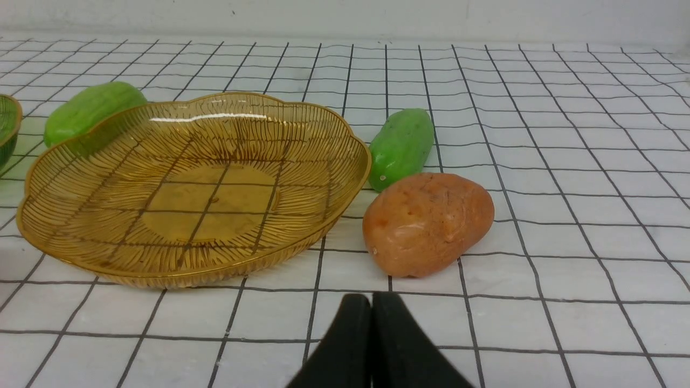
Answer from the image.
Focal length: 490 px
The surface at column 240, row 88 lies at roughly 60.8 centimetres from the camera.
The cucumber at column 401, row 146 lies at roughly 39.5 centimetres from the camera.
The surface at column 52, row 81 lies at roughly 62.1 centimetres from the camera.
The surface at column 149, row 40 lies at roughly 75.8 centimetres from the camera.
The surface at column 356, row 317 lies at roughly 10.0 centimetres from the camera.
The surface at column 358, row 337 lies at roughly 9.2 centimetres from the camera.
